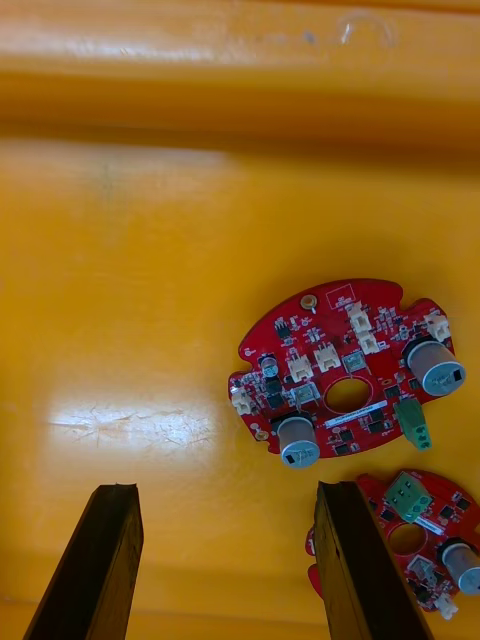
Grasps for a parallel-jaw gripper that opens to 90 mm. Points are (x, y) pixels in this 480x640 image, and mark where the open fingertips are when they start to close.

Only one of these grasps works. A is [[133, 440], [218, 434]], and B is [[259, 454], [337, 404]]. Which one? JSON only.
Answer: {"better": "B", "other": "misses"}

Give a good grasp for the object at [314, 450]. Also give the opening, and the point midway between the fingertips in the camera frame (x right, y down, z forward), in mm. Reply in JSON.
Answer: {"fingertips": [[252, 437], [339, 425]], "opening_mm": 38, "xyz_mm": [28, 52, 169]}

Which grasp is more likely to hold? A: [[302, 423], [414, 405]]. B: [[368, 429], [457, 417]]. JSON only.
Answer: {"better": "B", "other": "finger_hits_object"}

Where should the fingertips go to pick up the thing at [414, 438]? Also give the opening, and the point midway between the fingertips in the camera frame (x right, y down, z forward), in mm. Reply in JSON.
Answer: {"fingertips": [[375, 428], [450, 415]], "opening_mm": 31, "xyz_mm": [78, 48, 167]}

